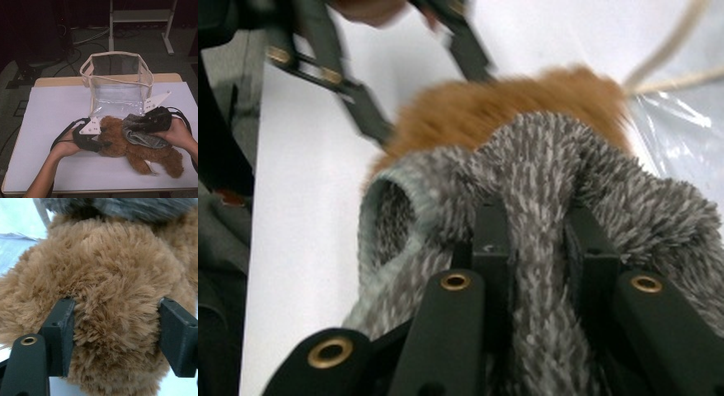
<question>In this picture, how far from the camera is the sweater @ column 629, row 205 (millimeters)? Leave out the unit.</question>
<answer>95</answer>
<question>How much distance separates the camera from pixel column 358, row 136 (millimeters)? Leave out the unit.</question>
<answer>300</answer>
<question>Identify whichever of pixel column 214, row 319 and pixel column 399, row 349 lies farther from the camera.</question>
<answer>pixel column 214, row 319</answer>
